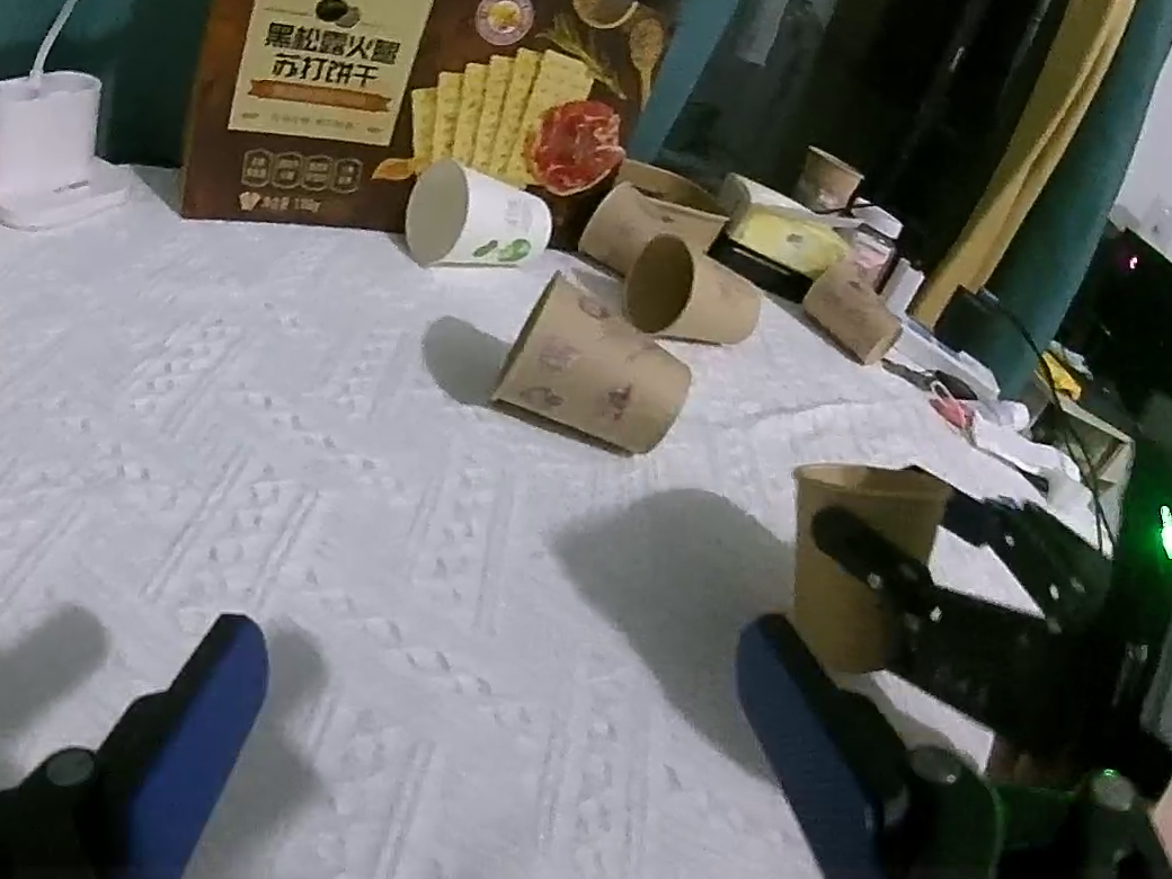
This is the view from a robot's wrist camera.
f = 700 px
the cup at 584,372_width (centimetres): 5.8
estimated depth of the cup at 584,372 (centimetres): 32.0
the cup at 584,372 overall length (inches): 3.4
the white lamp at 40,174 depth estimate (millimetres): 348
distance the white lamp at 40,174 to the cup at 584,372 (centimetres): 36.0
